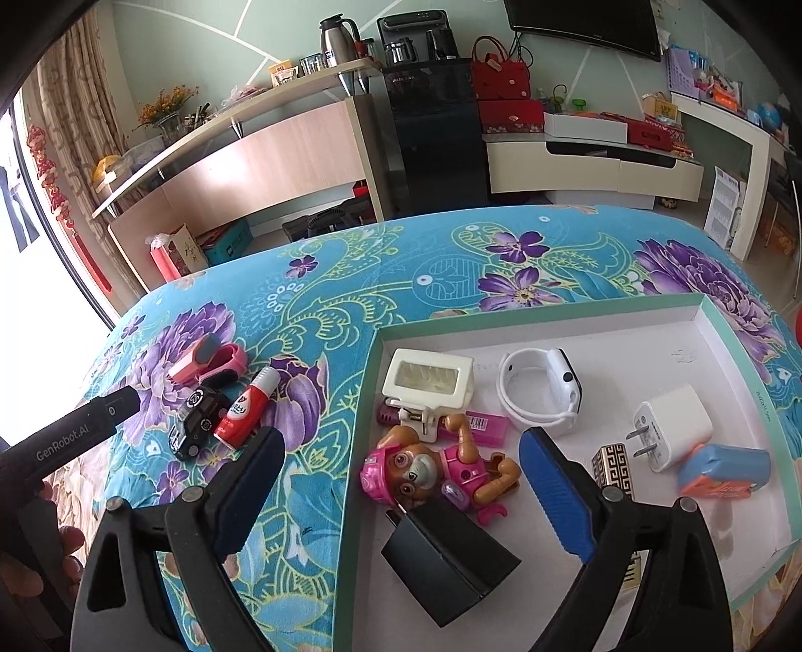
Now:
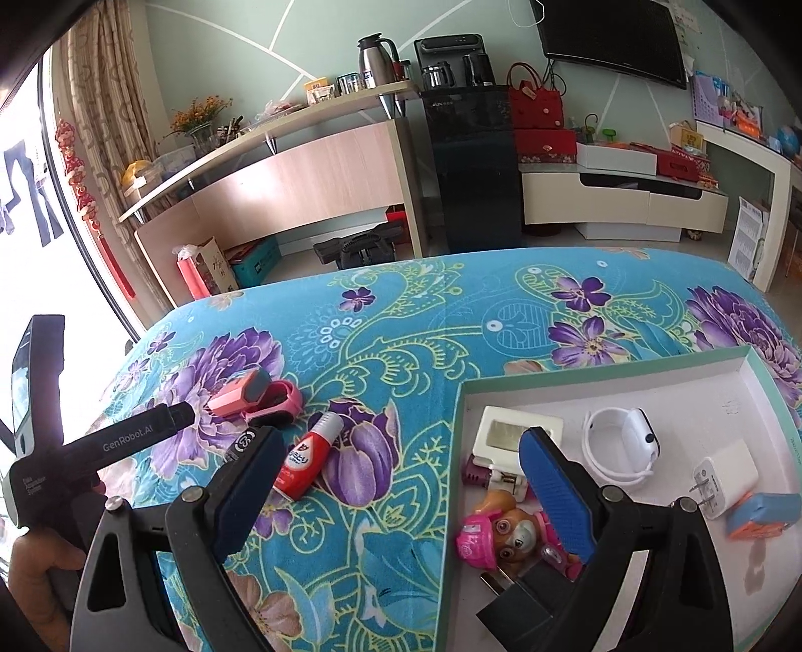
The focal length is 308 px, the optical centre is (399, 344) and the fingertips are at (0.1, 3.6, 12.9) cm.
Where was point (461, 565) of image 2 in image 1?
[375, 505]
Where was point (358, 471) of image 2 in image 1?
[291, 419]
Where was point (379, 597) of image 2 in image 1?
[302, 536]
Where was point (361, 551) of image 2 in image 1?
[288, 492]
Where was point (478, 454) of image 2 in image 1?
[387, 394]
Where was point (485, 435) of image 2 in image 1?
[394, 375]
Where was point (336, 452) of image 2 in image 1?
[273, 404]
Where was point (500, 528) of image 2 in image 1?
[398, 462]
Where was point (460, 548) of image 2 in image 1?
[362, 482]
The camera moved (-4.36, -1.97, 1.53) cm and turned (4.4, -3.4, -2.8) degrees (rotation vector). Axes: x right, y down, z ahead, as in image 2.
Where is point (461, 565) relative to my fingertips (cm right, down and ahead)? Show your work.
In image 1: (375, 505)
Lens distortion: too large to triangulate
Estimated depth: about 13.6 cm
Right of the camera: about 3.4 cm
Down from the camera: about 12.3 cm
From the fingertips = (right, down, depth) - fingertips = (3.4, 12.3, 13.6) - (0.1, 3.6, 12.9) = (3.3, 8.7, 0.7) cm
Would closing now pinch that exact spot? no
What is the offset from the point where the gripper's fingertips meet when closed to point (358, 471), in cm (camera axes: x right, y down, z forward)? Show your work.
In image 1: (291, 419)
Lens distortion: too large to triangulate
Estimated depth: about 20.2 cm
Right of the camera: about -2.9 cm
Down from the camera: about 8.9 cm
From the fingertips = (right, down, depth) - fingertips = (-2.9, 8.9, 20.2) - (0.1, 3.6, 12.9) = (-3.0, 5.3, 7.3) cm
Would closing now pinch that exact spot? no
